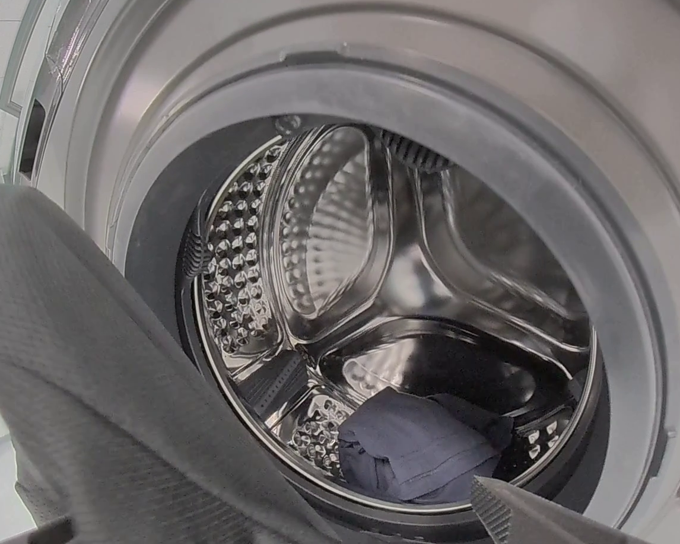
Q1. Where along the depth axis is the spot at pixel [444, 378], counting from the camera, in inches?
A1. ~16.1 inches

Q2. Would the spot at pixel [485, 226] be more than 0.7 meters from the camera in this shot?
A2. nope

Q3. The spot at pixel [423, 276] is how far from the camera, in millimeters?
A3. ~382 millimeters

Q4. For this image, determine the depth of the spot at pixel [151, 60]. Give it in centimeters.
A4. ~12.3 centimeters

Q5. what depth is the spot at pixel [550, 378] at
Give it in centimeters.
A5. ~33.9 centimeters

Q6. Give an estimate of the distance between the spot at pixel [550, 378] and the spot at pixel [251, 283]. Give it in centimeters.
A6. ~44.2 centimeters

